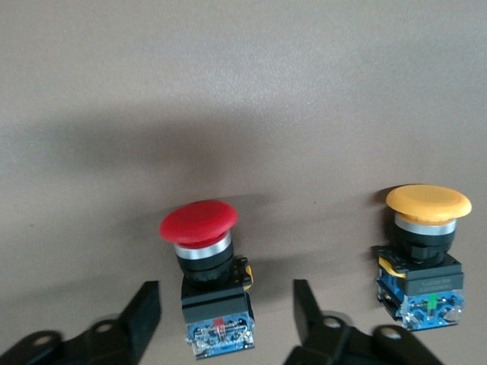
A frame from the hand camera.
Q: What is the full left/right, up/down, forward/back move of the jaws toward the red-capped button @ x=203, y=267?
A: Left by 9 millimetres, then up by 23 millimetres, then back by 21 millimetres.
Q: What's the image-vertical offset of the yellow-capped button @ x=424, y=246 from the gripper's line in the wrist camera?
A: Up by 29 millimetres.
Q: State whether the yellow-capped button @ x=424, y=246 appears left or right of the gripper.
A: Right.
